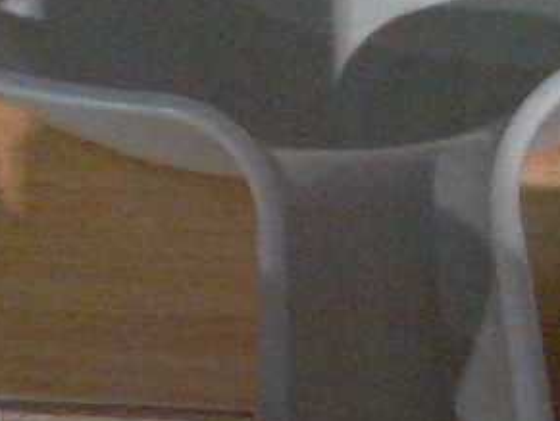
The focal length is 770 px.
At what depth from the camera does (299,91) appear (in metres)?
0.169

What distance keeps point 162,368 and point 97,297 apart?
0.070 ft

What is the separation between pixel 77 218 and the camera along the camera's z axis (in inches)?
6.53

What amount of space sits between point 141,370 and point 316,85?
71mm

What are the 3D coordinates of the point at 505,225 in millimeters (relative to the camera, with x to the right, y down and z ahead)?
(27, 2, 95)

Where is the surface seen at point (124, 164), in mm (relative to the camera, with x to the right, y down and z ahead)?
(-34, -10, 168)

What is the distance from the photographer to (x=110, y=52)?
17.5 cm

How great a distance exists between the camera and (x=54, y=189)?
169 mm

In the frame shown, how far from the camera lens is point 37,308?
16.1 centimetres

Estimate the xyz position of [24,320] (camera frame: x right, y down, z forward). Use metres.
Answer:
(-0.055, 0.023, 0.160)

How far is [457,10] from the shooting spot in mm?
171

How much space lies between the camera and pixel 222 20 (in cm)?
17.8

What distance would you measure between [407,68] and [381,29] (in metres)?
0.011

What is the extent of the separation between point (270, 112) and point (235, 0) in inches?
1.21

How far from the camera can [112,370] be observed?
0.154 meters

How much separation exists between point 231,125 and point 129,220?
2.66 inches

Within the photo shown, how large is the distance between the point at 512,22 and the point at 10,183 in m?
0.115

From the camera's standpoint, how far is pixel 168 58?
175 millimetres
